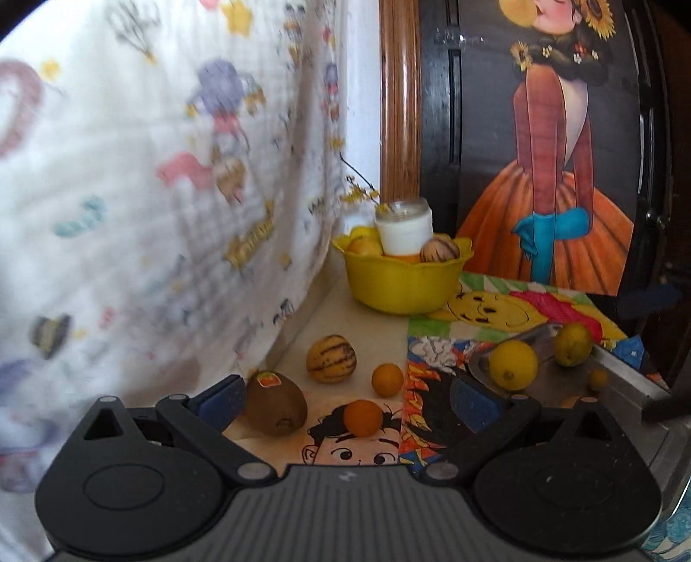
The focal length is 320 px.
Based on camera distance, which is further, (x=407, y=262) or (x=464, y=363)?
(x=407, y=262)

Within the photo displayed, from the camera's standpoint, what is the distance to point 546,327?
0.396 m

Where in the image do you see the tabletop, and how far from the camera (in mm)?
(345, 320), 452 mm

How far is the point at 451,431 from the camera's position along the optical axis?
0.867ft

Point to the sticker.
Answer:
[268,379]

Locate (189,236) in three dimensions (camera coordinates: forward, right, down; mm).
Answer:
(137, -75, -30)

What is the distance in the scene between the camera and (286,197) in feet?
1.022

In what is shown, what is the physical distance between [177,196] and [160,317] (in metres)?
0.055

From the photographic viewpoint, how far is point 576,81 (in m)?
0.542

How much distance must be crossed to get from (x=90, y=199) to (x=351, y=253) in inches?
14.35

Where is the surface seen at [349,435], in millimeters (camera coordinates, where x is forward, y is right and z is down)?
(264, 0, 118)

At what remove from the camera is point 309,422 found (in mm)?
279

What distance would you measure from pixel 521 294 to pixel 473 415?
508 mm

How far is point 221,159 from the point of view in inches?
5.87

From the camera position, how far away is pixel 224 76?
132mm

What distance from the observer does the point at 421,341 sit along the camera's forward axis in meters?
0.402

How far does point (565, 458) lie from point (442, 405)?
258 mm

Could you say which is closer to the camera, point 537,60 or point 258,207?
point 258,207

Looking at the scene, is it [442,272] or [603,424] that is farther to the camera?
[442,272]

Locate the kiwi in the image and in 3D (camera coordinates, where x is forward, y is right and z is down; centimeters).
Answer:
(276, 409), at (24.2, -5.8, 8.7)
